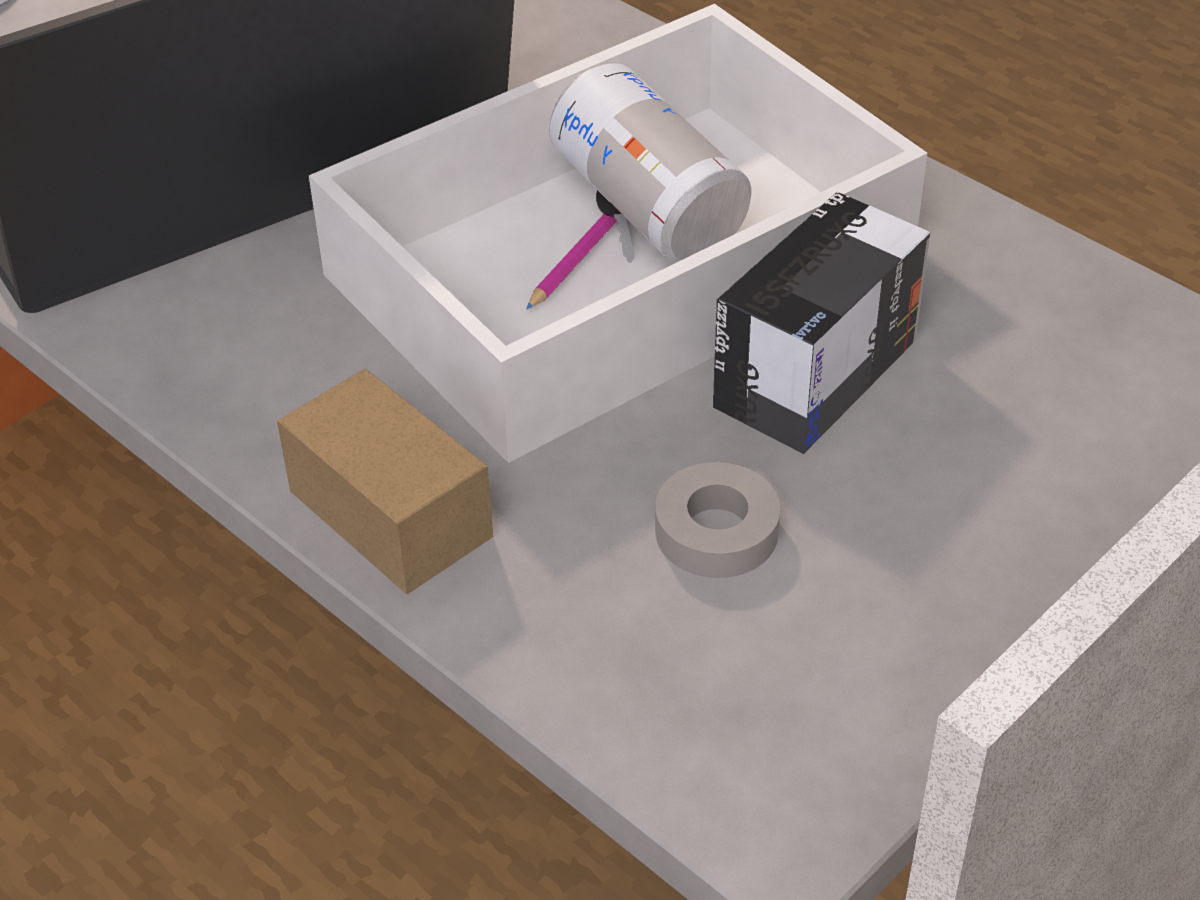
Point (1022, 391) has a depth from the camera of 109.8 cm.
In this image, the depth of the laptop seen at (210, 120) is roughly 111.3 cm.
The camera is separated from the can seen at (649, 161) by 111.7 cm.
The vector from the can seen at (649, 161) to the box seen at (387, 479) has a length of 26.5 cm.
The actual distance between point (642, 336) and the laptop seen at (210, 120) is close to 28.1 cm.
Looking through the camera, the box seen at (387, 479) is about 98.0 cm away.
